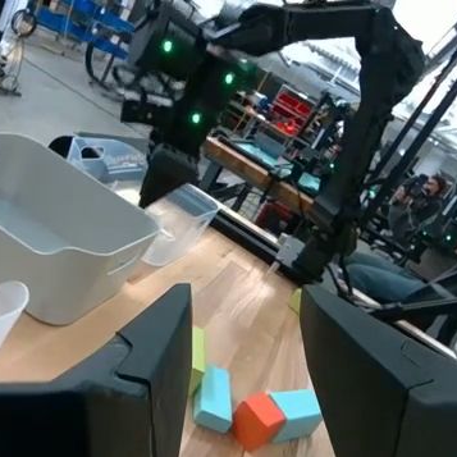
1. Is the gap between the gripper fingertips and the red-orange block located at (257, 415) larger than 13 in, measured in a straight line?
no
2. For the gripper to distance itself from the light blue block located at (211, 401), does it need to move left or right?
right
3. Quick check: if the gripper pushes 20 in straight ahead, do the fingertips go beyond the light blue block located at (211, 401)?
yes
